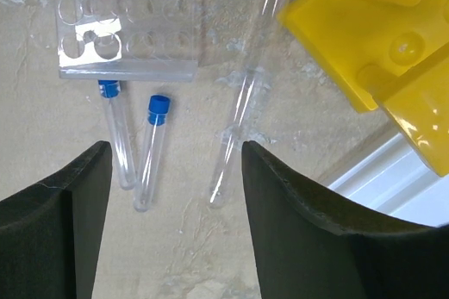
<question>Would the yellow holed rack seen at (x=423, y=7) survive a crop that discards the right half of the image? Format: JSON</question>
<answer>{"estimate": "no"}</answer>
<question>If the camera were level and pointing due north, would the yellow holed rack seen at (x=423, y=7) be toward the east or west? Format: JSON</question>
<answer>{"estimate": "east"}</answer>
